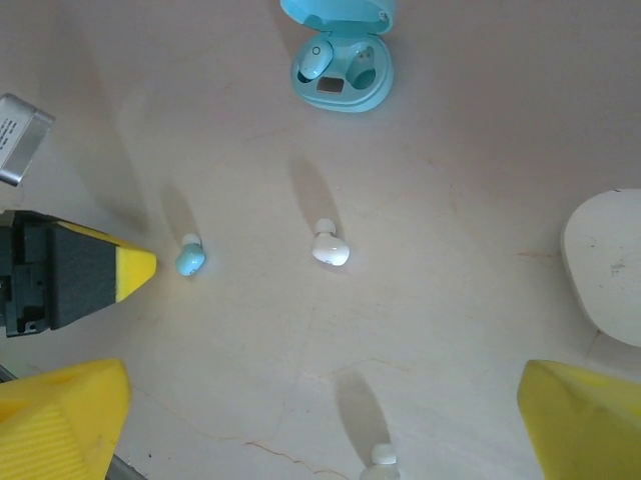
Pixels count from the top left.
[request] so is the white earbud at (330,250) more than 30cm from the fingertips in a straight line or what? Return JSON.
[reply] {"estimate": false}
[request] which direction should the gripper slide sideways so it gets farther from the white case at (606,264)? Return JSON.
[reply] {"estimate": "left"}
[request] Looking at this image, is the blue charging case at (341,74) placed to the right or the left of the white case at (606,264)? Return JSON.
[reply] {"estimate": "left"}
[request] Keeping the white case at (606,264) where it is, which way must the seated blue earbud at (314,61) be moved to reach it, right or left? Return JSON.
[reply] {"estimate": "right"}
